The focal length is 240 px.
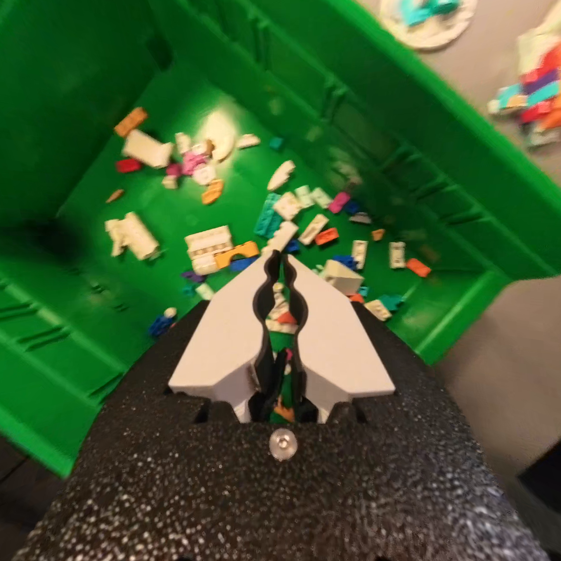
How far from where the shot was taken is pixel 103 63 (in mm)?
148

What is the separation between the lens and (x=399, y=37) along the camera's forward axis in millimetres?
172

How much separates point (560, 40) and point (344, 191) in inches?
6.77

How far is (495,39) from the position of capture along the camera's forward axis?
17.5 cm

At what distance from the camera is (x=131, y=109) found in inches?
7.13

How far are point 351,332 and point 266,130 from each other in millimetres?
171

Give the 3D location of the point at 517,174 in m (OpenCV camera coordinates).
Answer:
(0.089, -0.040, 0.088)

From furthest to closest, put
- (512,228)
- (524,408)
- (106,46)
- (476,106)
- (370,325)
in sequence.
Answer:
(524,408), (476,106), (106,46), (512,228), (370,325)

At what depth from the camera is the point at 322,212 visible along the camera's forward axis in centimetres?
18.7

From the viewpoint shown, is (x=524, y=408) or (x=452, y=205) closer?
(x=452, y=205)

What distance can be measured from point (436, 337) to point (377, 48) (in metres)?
0.147

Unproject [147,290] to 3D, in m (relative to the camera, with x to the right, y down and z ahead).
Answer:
(-0.110, 0.008, 0.194)

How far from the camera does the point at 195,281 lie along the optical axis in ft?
0.607

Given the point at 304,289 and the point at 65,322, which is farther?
the point at 65,322

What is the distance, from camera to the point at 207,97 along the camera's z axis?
180 millimetres

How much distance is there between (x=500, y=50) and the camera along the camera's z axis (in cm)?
17.6

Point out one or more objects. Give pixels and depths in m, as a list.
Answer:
- white paper plate (427,25): 0.169 m
- part-built colourful model (534,100): 0.166 m
- green bin (91,303): 0.175 m

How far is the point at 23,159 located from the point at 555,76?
13.66 inches
